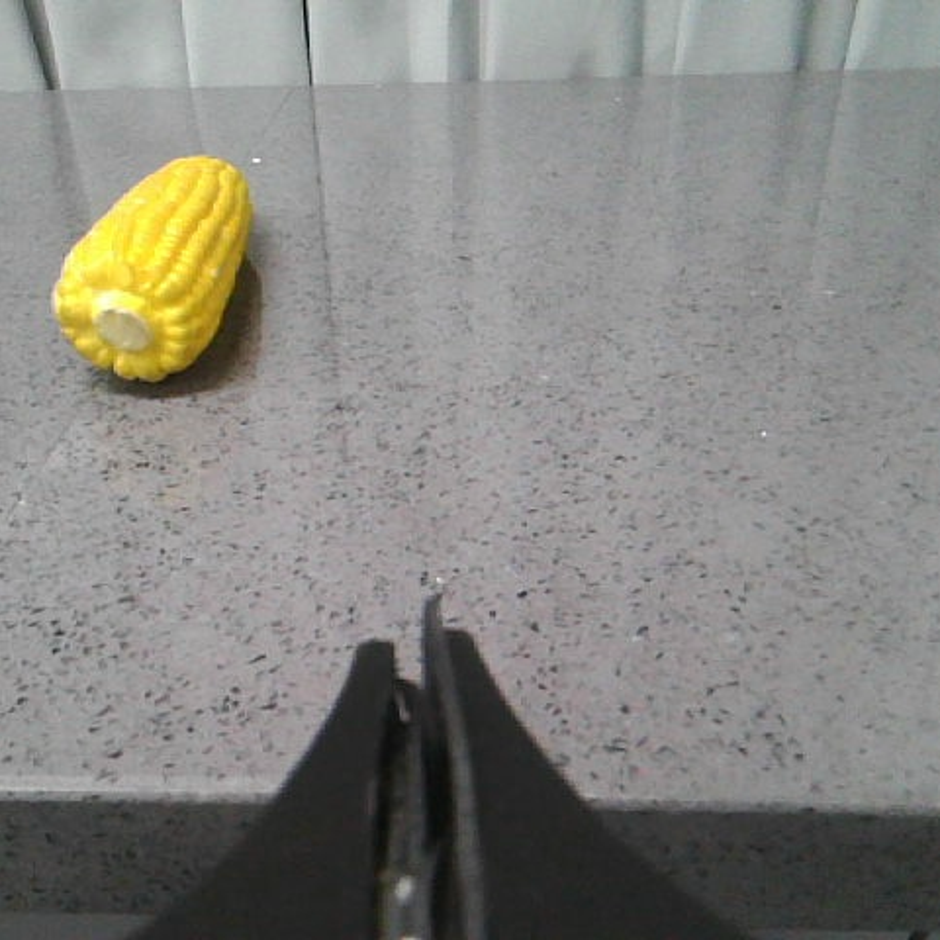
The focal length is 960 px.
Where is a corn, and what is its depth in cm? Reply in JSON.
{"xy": [145, 282], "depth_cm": 29.9}
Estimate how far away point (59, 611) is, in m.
0.23
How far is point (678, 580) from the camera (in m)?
0.23
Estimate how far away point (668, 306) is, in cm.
36.4
